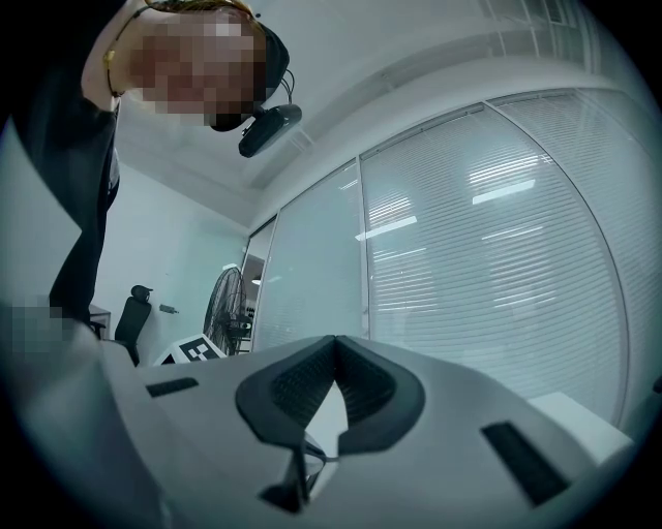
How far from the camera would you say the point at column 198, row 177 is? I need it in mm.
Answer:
1732 mm
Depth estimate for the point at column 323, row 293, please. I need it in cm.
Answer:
86.2 cm
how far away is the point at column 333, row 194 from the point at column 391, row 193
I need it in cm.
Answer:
47.4 cm
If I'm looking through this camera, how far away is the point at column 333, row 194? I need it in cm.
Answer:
112.4 cm
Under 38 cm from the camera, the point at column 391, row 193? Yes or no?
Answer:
no
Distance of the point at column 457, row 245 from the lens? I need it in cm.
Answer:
50.5 cm
